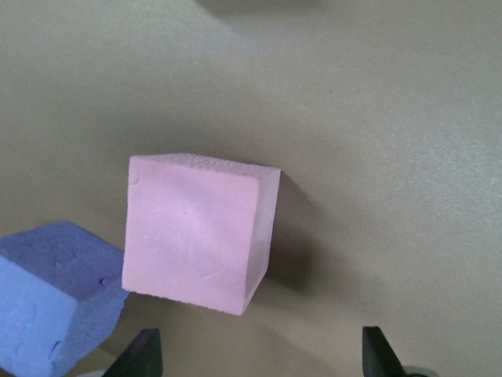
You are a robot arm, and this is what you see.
To measure how far the purple block at pixel column 64, row 296 is from the gripper, holding the tape's zero end at the gripper, which way would the tape run as seen from the camera, left or right?
left
Suppose the pink block at pixel column 201, row 211 and the purple block at pixel column 64, row 296 trade spots. Would the pink block at pixel column 201, row 211 then be the one farther left in the image?
yes
